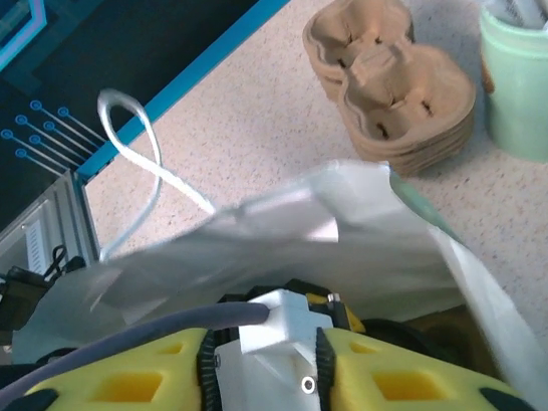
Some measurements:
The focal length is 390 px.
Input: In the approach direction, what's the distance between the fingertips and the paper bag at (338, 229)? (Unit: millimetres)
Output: ~89 millimetres.
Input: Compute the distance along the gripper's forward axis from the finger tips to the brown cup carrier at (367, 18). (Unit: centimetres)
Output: ~42.0 centimetres.
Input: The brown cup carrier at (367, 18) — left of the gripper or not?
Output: No.
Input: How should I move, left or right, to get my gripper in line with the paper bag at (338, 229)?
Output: Right.
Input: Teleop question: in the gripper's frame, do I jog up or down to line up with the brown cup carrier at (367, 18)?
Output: Up.
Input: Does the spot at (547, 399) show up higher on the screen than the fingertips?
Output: No.
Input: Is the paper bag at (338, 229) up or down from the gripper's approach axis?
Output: Down.
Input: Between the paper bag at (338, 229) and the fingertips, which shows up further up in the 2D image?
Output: The paper bag at (338, 229).
